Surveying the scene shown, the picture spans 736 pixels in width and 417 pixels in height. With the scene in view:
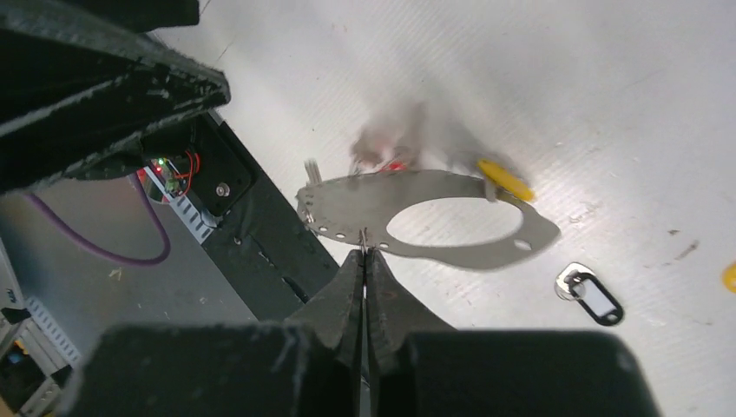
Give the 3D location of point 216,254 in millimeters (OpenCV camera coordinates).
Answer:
(-166, 46, 409)

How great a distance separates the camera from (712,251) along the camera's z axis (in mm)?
255

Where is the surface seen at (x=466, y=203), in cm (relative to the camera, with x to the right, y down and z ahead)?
(7.9, -0.6, 30.3)

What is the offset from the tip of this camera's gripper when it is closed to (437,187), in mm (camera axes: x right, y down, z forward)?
(58, -38, 158)

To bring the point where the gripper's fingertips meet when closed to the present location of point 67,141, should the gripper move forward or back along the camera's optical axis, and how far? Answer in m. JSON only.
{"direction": "back", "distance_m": 0.033}

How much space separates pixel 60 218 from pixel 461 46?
53.6 cm

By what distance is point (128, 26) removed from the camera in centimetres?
15.1

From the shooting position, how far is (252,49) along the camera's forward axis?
0.333 meters

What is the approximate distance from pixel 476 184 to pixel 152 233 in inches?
14.55

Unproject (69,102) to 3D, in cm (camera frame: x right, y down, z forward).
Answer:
(-8.6, -3.1, 10.7)

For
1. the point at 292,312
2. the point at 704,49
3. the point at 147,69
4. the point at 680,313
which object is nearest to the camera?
the point at 147,69

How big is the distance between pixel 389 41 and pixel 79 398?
11.97 inches

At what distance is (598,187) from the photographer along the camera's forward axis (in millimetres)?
268

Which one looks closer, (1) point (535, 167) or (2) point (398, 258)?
(1) point (535, 167)

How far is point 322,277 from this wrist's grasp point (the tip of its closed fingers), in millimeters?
229

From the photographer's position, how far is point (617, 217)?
0.269m

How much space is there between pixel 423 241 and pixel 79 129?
0.835 feet

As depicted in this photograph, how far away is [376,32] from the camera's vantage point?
0.294m

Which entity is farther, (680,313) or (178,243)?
(178,243)

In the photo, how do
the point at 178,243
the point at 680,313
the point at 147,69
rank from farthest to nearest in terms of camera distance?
the point at 178,243
the point at 680,313
the point at 147,69

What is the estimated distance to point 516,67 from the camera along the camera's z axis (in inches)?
10.50

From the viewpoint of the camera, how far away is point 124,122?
4.81 inches

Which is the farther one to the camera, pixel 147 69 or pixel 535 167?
pixel 535 167

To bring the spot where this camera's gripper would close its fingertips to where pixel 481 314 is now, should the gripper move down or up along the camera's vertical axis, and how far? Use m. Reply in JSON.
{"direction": "down", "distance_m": 0.070}

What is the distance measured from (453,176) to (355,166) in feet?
0.278

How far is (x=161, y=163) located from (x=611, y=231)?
1.414ft

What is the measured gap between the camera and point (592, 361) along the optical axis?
3.1 centimetres
